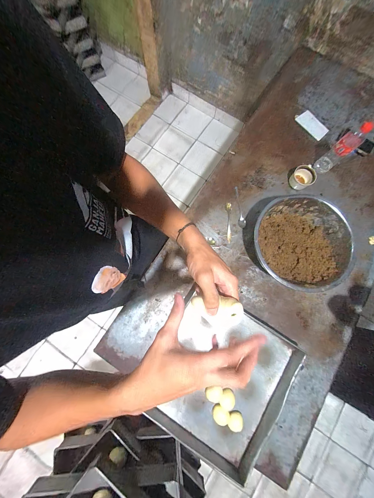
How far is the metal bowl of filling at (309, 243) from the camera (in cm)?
68.8
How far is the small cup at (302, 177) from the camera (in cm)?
77.1
